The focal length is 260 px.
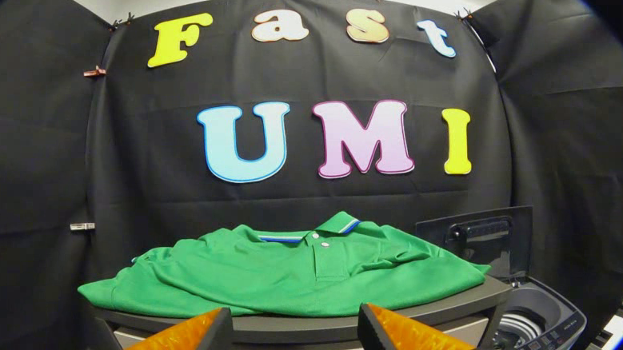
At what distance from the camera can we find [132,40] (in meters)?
0.812

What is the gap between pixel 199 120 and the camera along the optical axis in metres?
0.850

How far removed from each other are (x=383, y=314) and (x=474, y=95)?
1245 millimetres

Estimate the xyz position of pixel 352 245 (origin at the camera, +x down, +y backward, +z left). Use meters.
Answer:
(0.100, -0.312, -0.052)

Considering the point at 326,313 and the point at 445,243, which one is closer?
the point at 326,313

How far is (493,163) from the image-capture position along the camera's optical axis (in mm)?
979

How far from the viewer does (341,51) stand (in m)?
0.939

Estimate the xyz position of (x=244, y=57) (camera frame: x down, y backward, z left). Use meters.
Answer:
(-0.523, -0.884, 0.244)

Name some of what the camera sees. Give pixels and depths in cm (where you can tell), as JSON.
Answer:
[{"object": "green polo shirt", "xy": [289, 274], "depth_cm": 25.2}, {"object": "small grey washing machine", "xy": [541, 330]}, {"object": "grey table", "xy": [297, 328], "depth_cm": 17.5}]

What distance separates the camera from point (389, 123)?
0.941 m

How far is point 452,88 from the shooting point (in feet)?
3.224

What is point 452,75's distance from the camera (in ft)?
3.241

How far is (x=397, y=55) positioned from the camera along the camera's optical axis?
38.03 inches

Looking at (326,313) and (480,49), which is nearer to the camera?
(326,313)

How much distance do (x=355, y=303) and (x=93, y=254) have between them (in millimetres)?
1059

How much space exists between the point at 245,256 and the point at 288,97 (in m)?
0.746

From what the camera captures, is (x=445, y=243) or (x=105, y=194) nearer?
(x=445, y=243)

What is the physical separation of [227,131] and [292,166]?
0.266m
